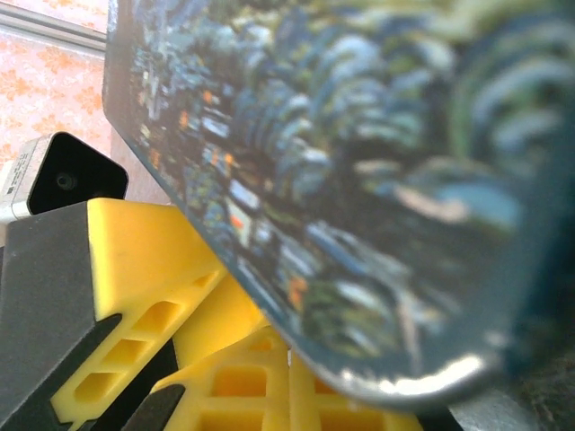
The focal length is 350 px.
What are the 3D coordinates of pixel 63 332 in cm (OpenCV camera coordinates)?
(-5.1, 2.7, 7.7)

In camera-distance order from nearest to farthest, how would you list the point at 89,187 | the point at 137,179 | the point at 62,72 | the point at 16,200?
the point at 16,200, the point at 89,187, the point at 137,179, the point at 62,72

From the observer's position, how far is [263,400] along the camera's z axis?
0.060 m

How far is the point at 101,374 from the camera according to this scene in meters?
0.089

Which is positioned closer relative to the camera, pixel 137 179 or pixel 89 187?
pixel 89 187

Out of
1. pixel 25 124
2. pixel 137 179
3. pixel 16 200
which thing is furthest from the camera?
pixel 25 124

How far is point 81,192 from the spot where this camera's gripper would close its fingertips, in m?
0.125

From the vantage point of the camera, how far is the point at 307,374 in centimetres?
6.7

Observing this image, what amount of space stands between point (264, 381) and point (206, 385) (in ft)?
0.042

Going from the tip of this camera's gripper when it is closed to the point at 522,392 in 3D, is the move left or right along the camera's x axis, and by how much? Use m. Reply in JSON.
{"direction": "right", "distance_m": 0.054}

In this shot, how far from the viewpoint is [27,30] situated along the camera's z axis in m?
0.639

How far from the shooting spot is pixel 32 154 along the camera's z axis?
151mm

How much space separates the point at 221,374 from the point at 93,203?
57 mm

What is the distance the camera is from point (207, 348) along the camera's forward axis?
117 mm

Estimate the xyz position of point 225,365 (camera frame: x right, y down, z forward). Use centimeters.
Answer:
(-1.4, 3.1, 7.2)

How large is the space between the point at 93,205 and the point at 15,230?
0.028 meters

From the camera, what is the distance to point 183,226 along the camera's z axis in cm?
9.7

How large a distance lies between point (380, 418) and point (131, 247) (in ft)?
0.220

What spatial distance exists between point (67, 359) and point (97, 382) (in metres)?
0.019

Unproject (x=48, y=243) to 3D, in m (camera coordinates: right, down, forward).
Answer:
(-0.064, 0.008, 0.092)

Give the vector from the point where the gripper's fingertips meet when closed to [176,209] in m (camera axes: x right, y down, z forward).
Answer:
(-0.033, -0.036, 0.006)

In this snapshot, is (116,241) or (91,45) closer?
(116,241)

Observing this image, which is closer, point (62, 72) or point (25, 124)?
point (25, 124)

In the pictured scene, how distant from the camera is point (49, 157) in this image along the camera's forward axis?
5.85 inches

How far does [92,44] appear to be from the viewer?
69.4cm

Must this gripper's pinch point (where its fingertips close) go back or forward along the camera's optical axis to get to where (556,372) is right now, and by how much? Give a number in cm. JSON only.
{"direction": "back", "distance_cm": 1.7}

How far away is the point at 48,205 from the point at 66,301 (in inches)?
3.37
